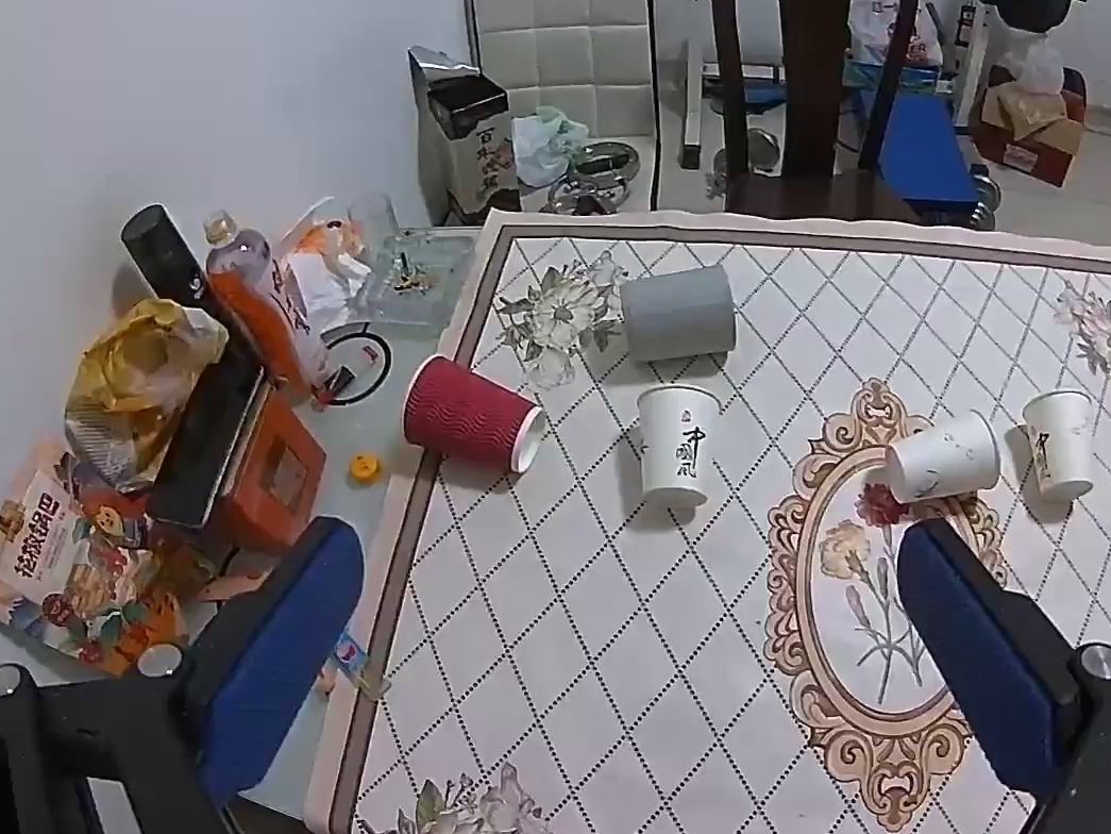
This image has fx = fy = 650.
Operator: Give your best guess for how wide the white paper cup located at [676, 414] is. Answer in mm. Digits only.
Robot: 54
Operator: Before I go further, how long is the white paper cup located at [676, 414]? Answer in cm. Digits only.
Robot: 10.3
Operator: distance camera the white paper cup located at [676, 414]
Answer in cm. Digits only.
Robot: 53.4
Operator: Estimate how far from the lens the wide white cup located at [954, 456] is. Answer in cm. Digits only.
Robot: 48.9
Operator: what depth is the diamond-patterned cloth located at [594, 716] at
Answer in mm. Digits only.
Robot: 432
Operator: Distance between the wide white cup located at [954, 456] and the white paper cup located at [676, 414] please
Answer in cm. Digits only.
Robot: 24.0
